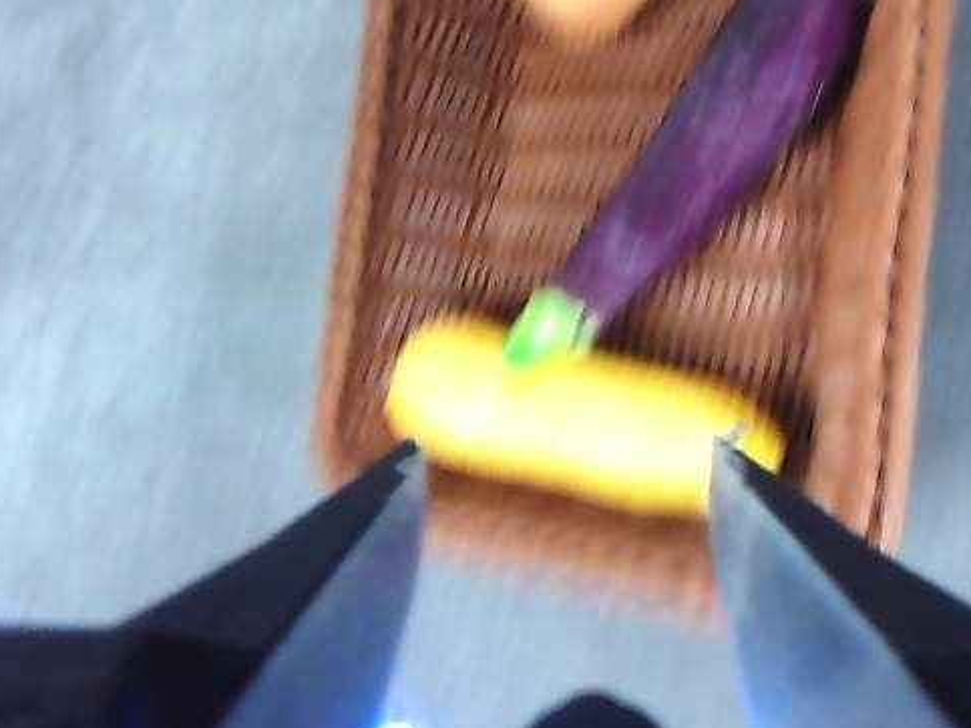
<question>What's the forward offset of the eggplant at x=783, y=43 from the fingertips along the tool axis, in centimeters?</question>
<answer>16.6 centimeters</answer>
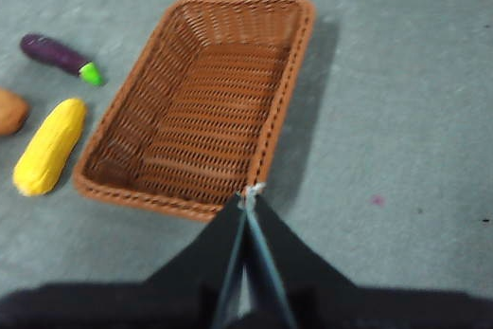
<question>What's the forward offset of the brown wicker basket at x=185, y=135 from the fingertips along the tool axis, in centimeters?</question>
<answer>32.9 centimeters</answer>
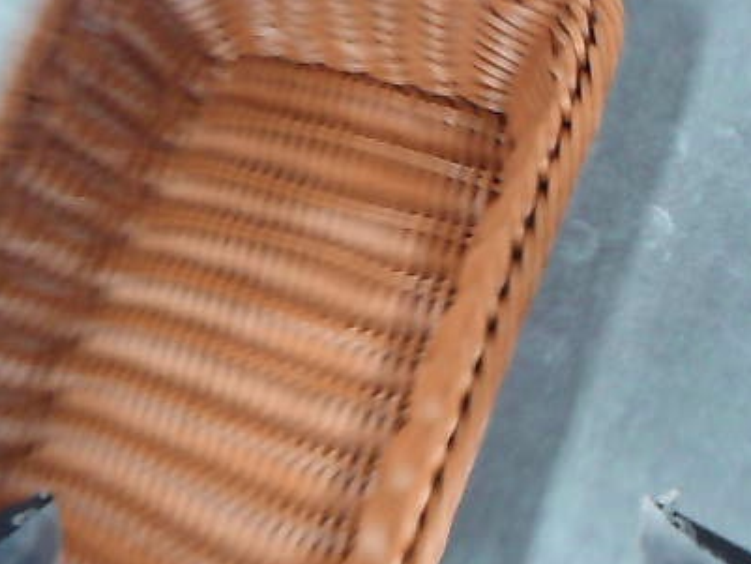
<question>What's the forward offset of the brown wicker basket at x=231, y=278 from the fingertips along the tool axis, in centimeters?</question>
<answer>18.0 centimeters</answer>
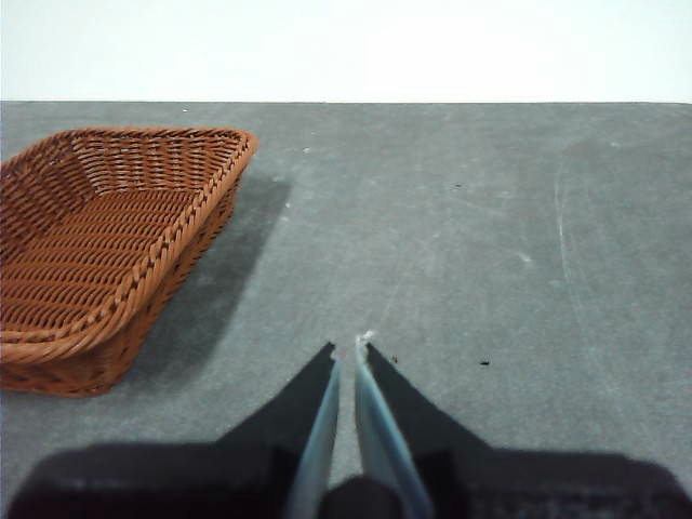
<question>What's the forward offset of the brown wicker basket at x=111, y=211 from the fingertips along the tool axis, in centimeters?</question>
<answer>30.5 centimeters</answer>
